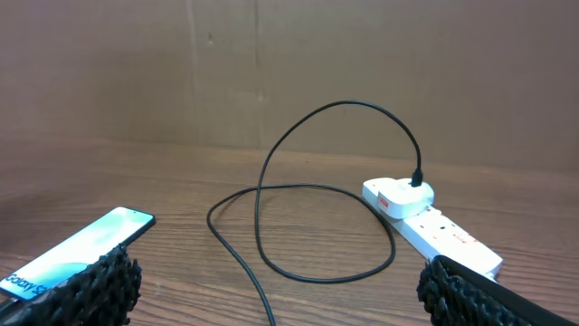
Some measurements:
fingertip approach distance the phone ... 26cm.
the phone side relative to gripper (left/right) ... Left.
